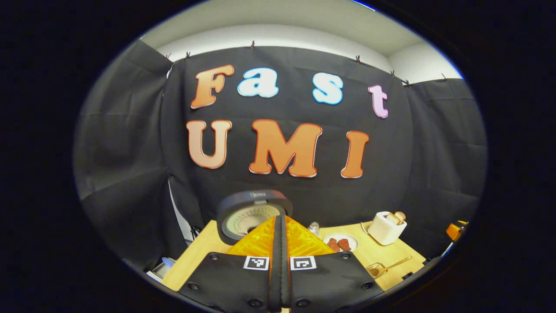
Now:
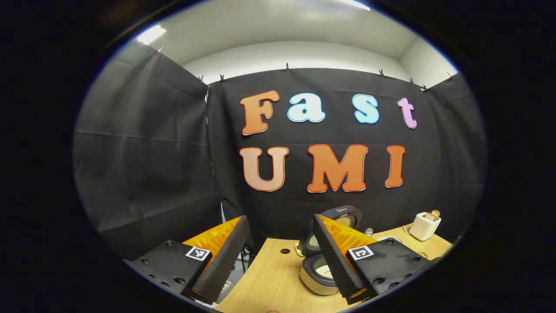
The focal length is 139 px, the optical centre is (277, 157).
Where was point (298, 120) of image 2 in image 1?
[248, 94]
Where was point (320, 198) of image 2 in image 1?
[264, 180]
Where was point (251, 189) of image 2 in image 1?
[196, 165]
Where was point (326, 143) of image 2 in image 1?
[273, 119]
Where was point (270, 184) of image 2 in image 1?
[212, 160]
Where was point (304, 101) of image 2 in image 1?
[258, 75]
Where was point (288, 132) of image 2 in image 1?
[235, 106]
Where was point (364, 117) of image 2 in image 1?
[323, 96]
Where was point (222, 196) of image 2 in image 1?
[169, 172]
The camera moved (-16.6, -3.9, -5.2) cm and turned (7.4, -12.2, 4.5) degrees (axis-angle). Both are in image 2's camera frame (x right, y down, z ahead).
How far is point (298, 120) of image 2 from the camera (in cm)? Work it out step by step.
Match in image 1: (248, 94)
Lens distortion: too large to triangulate
Depth ≈ 80.7 cm
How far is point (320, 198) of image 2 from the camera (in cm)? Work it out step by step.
Match in image 1: (264, 180)
Lens distortion: too large to triangulate
Depth ≈ 77.5 cm
